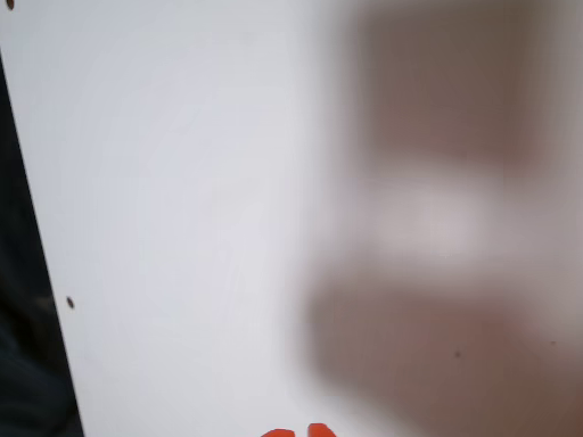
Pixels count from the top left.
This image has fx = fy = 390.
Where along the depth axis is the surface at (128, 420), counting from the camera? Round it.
Approximately 0.21 meters.

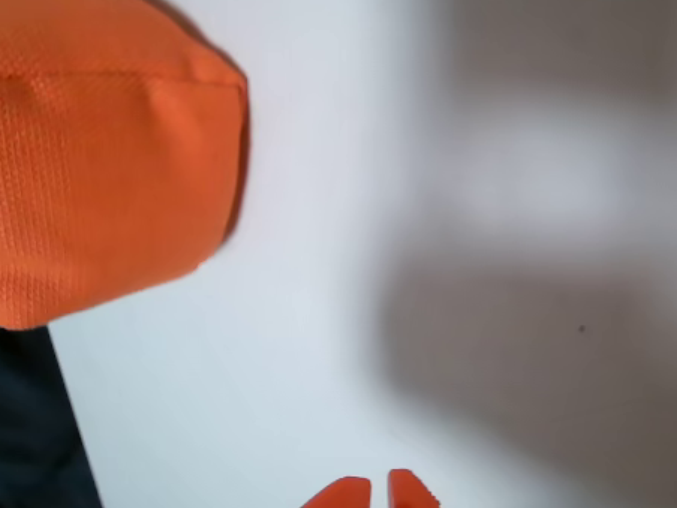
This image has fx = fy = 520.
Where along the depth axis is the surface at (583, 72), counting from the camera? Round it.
Approximately 0.08 meters.

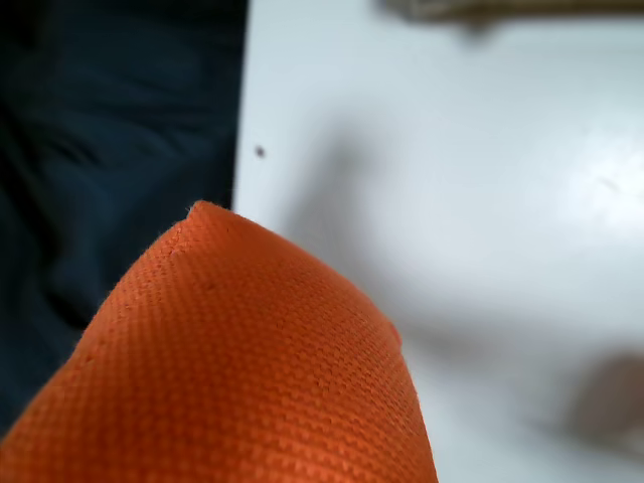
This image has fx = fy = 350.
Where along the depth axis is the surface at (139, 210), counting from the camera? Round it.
Approximately 0.35 meters.

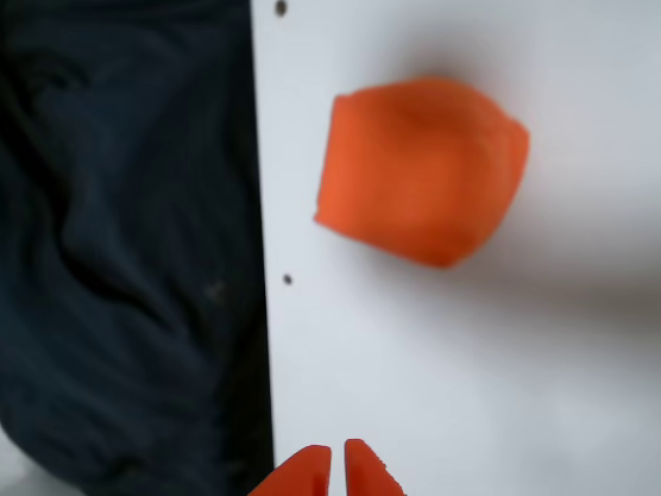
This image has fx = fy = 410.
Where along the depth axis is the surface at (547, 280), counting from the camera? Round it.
Approximately 0.20 meters.

